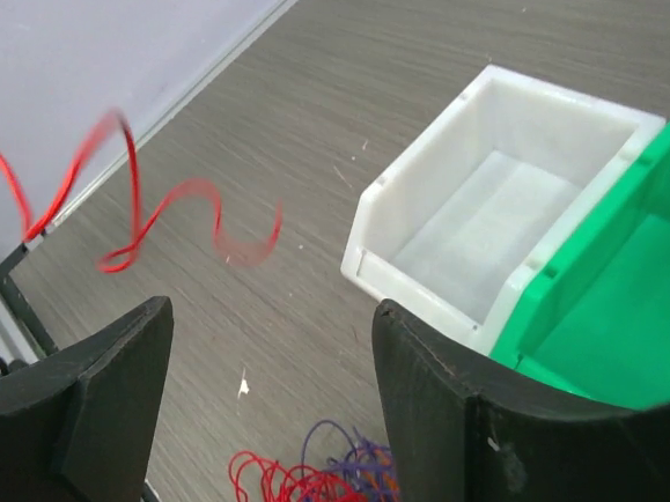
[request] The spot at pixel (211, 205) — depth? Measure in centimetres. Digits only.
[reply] 48.9
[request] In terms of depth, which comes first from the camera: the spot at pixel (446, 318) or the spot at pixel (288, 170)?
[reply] spot at pixel (446, 318)
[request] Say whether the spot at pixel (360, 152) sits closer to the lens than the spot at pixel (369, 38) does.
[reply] yes
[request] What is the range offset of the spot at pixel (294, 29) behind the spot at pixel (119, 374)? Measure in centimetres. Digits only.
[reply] 50.9
